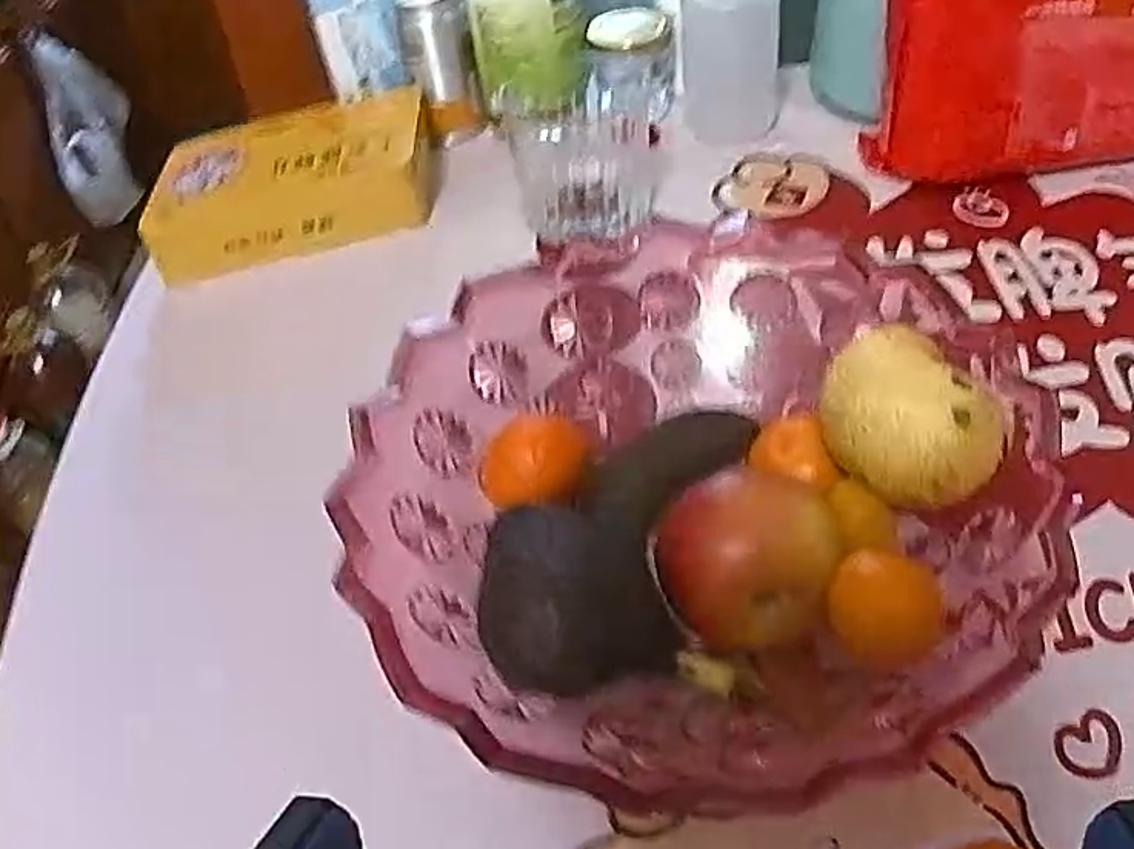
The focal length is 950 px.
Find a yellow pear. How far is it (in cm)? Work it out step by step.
Pixel: (908, 422)
Edges: (834, 358), (983, 486)
Span in the image = √((983 - 834)² + (486 - 358)²) = 196 px
True span ≈ 7.1 cm
Depth = focal length × true span / span in the image = 950 × 7.1 / 196 = 34.4 cm
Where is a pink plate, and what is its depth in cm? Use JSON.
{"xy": [677, 317], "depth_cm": 42.7}
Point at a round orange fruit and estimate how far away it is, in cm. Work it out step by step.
Pixel: (882, 602)
Edges: (827, 609), (943, 609)
Span in the image = 943 - 827 = 116 px
True span ≈ 4.0 cm
Depth = focal length × true span / span in the image = 950 × 4.0 / 116 = 32.8 cm
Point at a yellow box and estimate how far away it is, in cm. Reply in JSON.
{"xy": [317, 179], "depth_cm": 49.2}
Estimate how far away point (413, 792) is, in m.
0.340
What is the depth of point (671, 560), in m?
0.337
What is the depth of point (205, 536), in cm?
40.8
